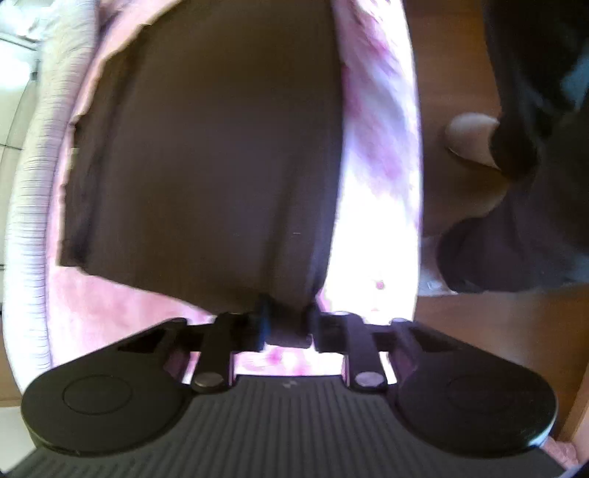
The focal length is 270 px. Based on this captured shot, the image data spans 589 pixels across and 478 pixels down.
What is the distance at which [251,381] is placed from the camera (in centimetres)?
6.1

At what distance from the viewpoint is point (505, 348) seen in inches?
23.09

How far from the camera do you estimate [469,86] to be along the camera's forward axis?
59.7 centimetres

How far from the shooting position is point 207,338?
82 mm

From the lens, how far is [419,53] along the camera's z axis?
0.66 metres

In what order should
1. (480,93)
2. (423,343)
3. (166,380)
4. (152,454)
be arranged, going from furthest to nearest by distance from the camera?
(480,93) → (423,343) → (166,380) → (152,454)

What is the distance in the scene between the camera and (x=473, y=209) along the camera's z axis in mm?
609

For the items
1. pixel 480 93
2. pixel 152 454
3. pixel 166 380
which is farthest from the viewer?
pixel 480 93

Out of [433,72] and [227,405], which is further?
[433,72]

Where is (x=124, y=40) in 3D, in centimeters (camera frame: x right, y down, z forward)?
(-39.0, -46.2, 41.6)

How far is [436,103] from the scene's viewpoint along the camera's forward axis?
2.138 feet

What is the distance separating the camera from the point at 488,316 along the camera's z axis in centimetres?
62.7

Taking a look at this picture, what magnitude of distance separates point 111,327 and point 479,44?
1.17 meters

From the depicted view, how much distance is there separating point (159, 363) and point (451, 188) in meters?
0.76

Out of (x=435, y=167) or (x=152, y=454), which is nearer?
(x=152, y=454)

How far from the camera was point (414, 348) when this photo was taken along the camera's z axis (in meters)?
0.07

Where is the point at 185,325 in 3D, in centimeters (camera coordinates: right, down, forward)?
(-3.9, 3.1, 9.1)

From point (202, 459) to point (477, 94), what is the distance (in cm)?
91.1

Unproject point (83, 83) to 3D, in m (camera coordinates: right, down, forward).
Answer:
(-0.611, -0.456, 0.522)

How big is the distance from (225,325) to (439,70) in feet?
2.98

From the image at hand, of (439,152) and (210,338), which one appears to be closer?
(210,338)

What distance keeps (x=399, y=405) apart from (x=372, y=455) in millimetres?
15
